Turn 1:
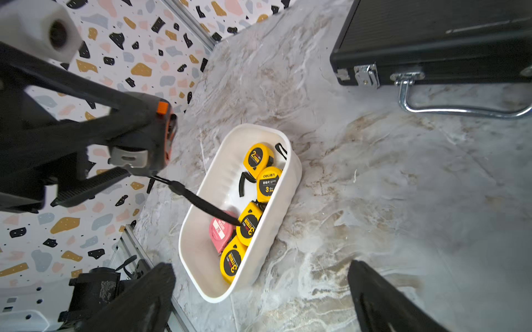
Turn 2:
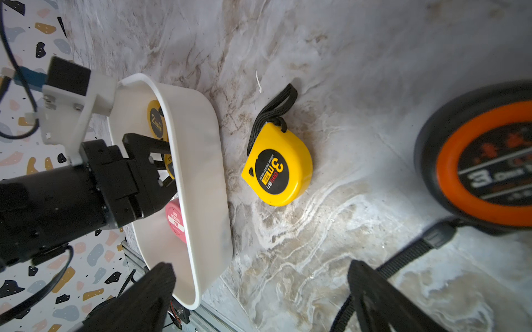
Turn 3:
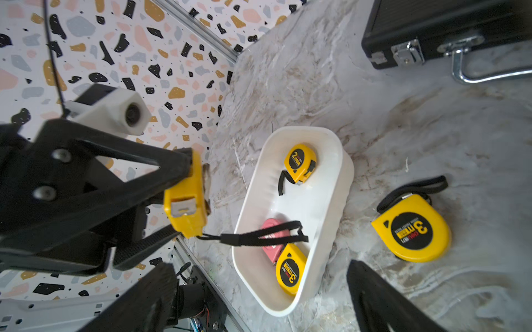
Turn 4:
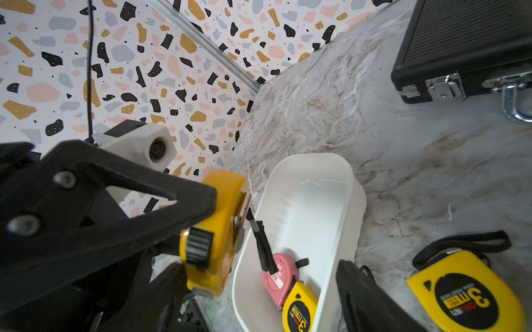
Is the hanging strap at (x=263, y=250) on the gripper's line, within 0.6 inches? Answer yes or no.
No.

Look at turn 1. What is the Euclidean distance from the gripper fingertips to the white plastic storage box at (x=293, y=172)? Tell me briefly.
I'd put it at 7.2 inches.

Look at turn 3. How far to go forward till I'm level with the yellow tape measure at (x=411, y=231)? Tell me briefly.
3.2 inches from the fingertips.

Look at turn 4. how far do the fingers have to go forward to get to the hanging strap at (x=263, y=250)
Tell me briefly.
Close to 1.7 inches.

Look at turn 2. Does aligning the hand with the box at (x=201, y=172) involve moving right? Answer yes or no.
No.

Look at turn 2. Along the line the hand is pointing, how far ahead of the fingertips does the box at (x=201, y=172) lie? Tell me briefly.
4.1 inches more.

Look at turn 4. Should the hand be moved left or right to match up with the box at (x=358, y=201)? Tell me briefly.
That's right.

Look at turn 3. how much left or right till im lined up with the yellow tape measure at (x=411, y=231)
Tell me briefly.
5.9 inches right, approximately.

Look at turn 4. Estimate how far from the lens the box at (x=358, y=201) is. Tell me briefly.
Roughly 8.9 inches.

